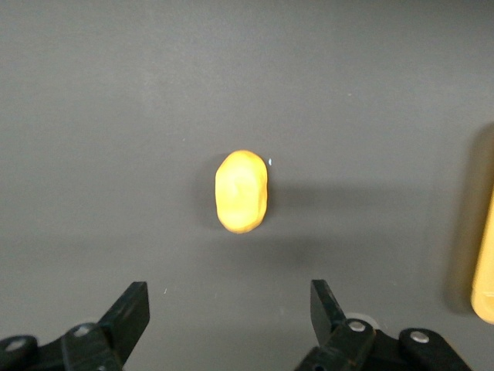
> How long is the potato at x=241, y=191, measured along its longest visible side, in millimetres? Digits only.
93
